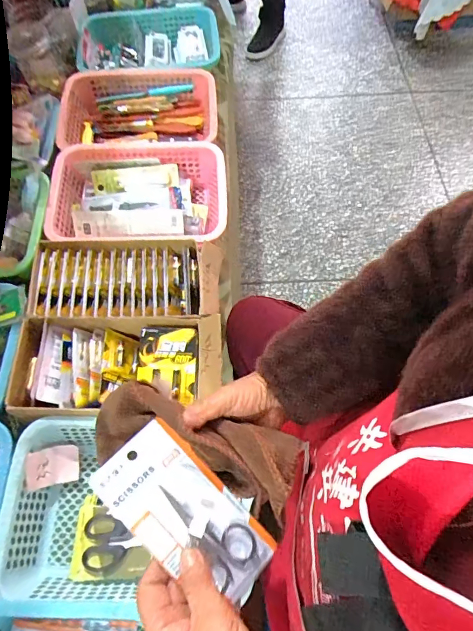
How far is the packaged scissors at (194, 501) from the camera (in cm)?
33.5
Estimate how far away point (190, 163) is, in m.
0.72
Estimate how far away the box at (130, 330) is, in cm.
59.8
